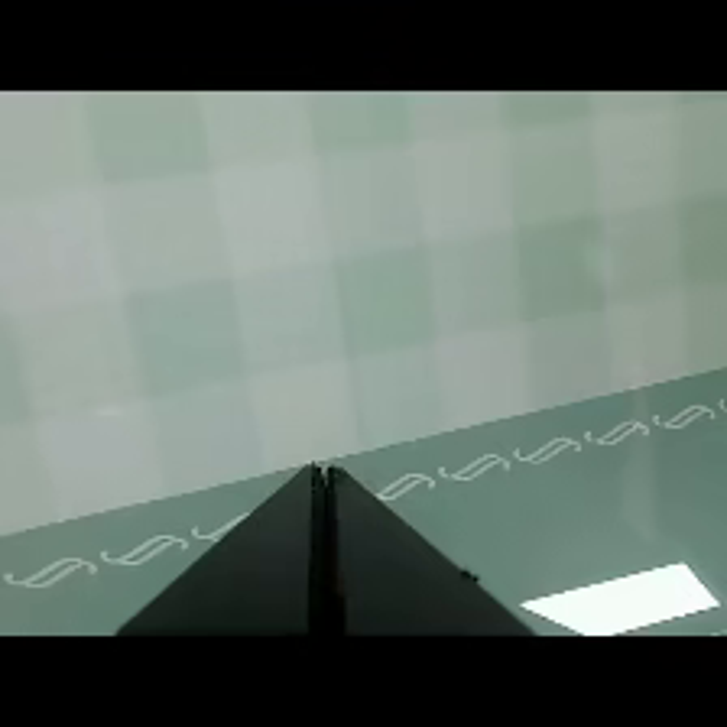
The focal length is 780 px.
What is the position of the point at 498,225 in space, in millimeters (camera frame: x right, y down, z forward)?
(65, -61, 316)

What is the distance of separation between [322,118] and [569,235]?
114mm

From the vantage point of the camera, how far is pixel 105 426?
288 millimetres

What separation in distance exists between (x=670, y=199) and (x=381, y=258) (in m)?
0.13

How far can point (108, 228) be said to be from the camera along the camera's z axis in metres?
0.28

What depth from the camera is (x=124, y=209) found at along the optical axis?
10.93 inches

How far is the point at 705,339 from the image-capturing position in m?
0.35

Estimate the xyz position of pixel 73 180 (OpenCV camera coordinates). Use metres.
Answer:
(-0.093, -0.068, 0.272)

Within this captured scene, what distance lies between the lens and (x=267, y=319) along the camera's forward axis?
11.71 inches

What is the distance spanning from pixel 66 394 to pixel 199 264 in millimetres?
67

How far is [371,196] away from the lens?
30.0cm

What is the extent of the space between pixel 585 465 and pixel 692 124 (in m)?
0.15

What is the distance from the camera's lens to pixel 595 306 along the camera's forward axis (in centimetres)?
33.4

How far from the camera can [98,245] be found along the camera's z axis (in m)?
0.28

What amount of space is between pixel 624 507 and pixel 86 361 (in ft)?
0.79

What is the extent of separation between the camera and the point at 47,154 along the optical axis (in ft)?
0.88

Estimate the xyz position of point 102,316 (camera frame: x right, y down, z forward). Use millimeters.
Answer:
(-85, -21, 281)

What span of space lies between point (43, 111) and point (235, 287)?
0.289ft
